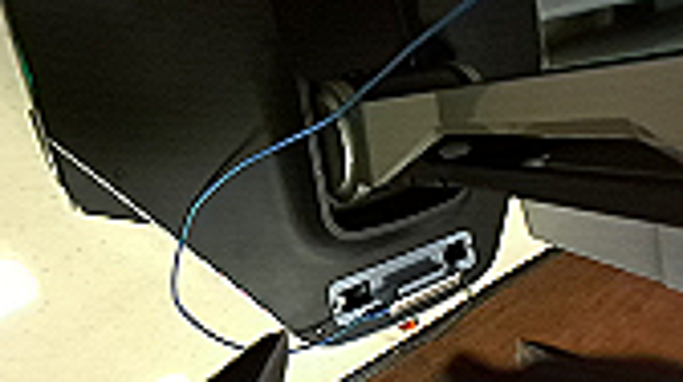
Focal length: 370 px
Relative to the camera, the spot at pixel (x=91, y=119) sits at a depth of 34 cm.
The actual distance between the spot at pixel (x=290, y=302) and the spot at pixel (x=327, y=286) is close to 5 cm.
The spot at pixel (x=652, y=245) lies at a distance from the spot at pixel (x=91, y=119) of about 105 cm.
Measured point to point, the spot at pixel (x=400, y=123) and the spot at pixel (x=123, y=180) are 26 cm apart.
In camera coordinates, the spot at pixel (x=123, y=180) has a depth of 35 cm.
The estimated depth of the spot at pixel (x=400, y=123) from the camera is 30 cm.
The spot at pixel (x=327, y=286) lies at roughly 43 cm from the camera.
